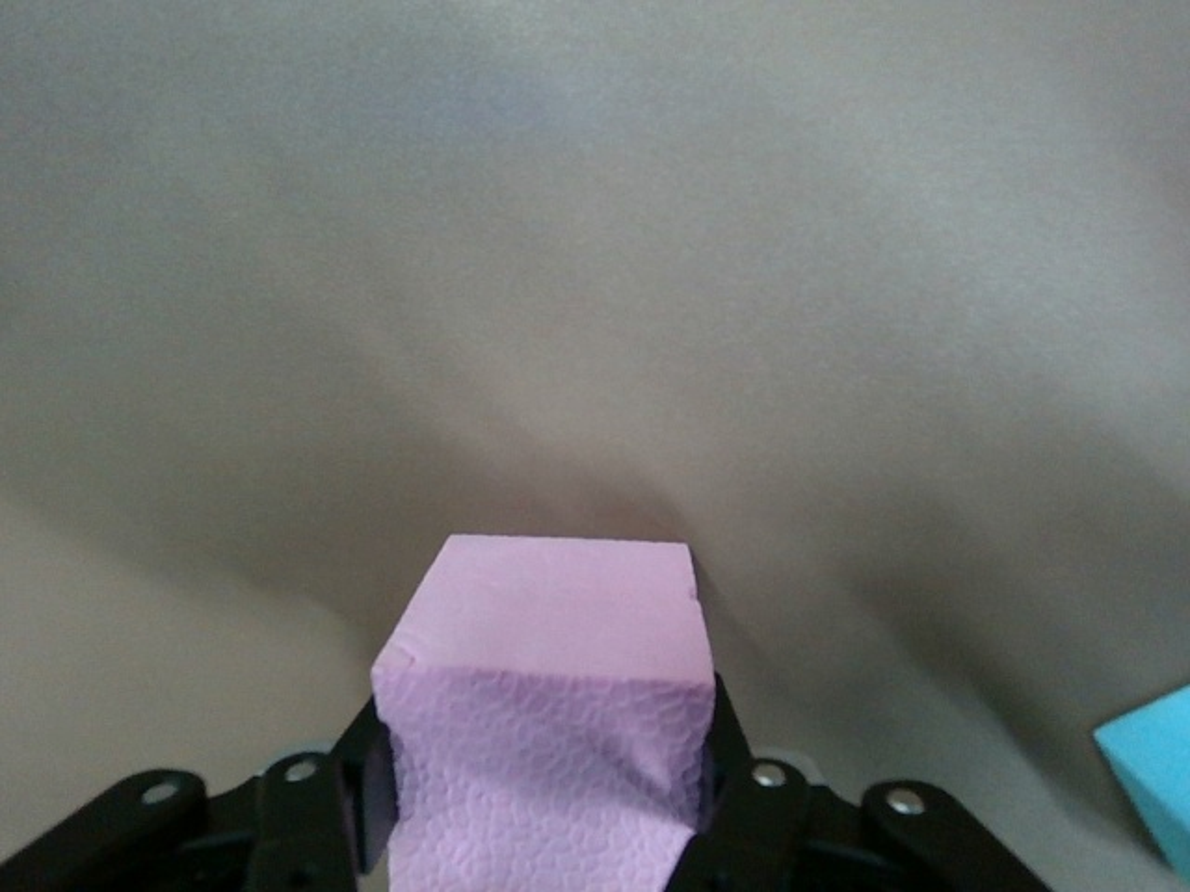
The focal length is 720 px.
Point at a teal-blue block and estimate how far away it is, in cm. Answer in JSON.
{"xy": [1146, 742], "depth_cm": 18.2}
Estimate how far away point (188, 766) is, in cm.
20.3
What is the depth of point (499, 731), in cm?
12.7
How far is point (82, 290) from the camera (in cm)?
16.6
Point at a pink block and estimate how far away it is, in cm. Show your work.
Location: (543, 679)
Edges: (380, 713), (711, 713)
Size in the image = 711 − 380 = 331 px
True size ≈ 5.9 cm
Distance = focal length × true size ÷ size in the image = 720 × 5.9 ÷ 331 = 12.8 cm
